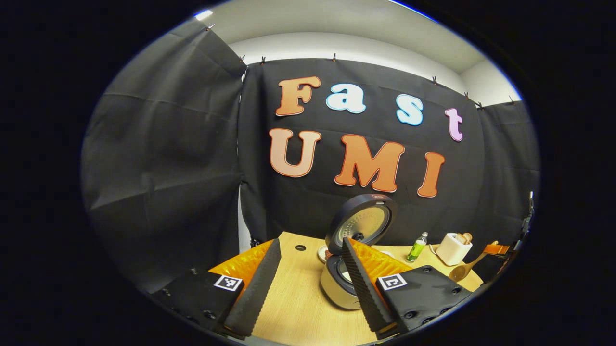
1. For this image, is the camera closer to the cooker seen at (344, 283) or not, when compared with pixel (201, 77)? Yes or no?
Yes
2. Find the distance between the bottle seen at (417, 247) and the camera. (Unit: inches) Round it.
22 in.
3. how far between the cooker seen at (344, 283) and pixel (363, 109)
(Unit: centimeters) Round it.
approx 96 cm
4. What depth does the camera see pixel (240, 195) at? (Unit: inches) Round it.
Pixel (240, 195) sits about 41 in away.
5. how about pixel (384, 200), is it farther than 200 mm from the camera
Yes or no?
Yes
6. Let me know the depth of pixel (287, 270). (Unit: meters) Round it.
Maybe 0.53 m.
